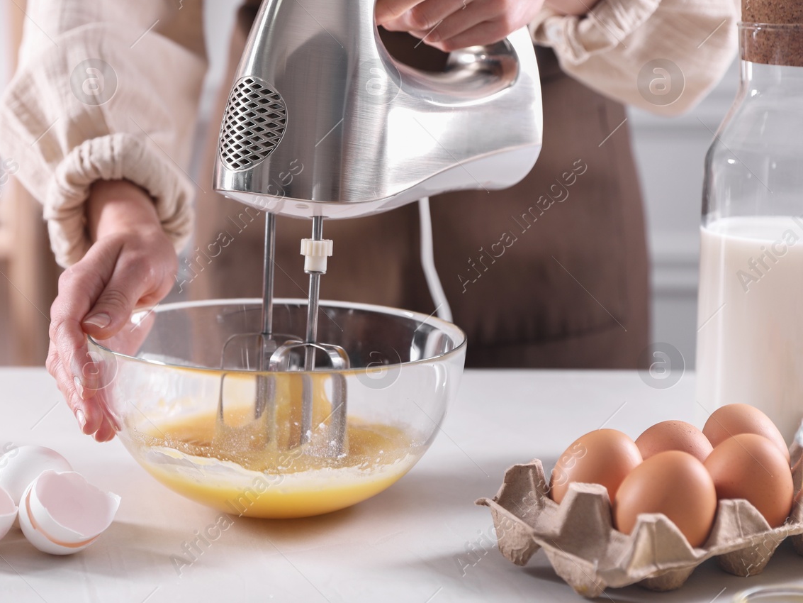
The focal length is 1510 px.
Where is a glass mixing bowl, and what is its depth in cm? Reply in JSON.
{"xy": [270, 404], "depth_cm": 82.4}
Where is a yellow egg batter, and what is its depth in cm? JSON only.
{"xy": [273, 460], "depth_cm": 81.7}
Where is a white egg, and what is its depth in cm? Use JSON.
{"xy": [65, 512], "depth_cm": 78.9}
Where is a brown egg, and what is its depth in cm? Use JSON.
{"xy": [668, 495], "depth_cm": 75.0}
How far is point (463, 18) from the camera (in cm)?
88.6
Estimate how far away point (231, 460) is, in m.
0.821
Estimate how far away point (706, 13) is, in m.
1.119
